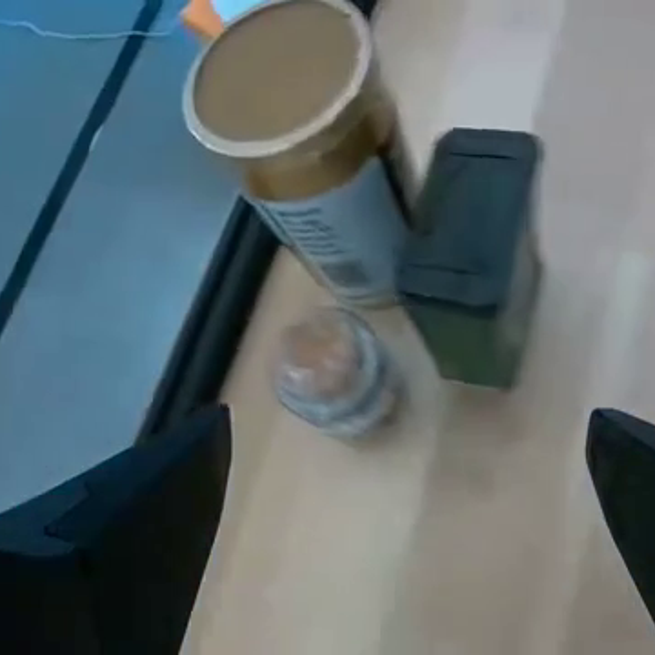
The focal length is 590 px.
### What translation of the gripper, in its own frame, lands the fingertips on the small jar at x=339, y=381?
left 0.011 m, down 0.024 m, forward 0.076 m

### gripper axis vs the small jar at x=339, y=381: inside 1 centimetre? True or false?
false

